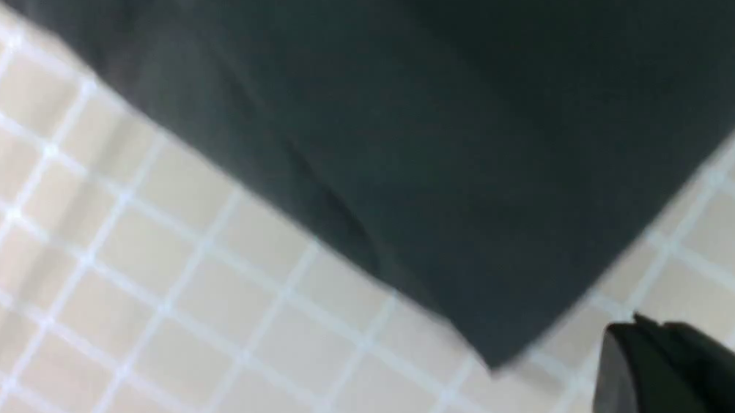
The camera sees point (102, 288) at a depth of 13.7 inches.
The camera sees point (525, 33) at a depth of 12.0 inches.
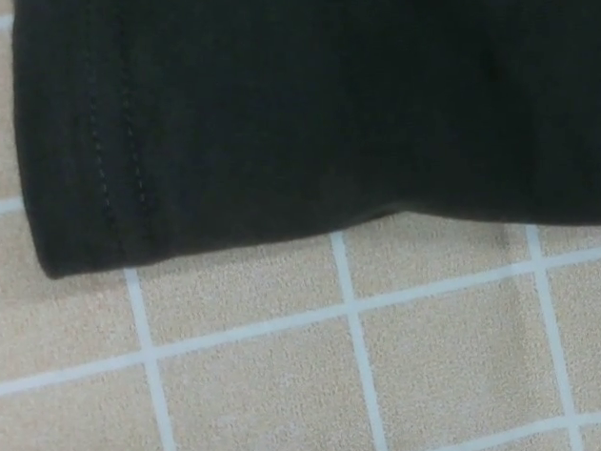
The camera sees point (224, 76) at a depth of 7.5 inches.
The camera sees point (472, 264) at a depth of 8.0 inches.
